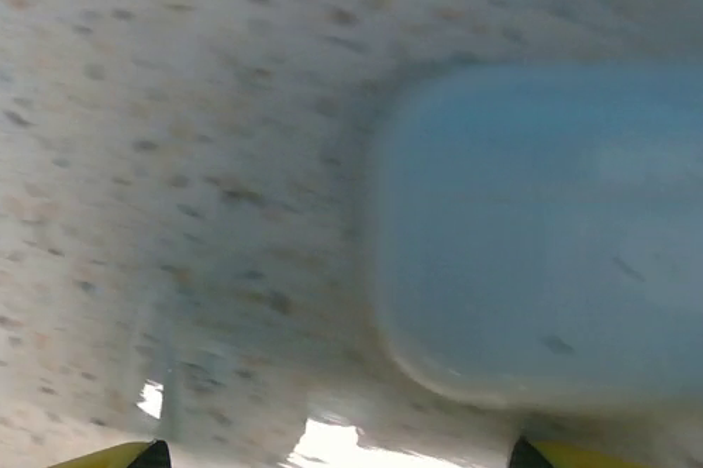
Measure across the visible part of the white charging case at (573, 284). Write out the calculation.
Actual size ≈ 5.3 cm
Edge pixels: (573, 66), (573, 410)
Size in the image = 410 − 66 = 344 px
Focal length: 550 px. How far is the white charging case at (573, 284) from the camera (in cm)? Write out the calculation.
Depth = focal length × actual size / size in the image = 550 × 5.3 / 344 = 8.5 cm
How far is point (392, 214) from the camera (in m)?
0.086
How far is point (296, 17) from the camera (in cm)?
8.1
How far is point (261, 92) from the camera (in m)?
0.085
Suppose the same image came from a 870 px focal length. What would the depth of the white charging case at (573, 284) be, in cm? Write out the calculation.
Depth = focal length × actual size / size in the image = 870 × 5.3 / 344 = 13.4 cm
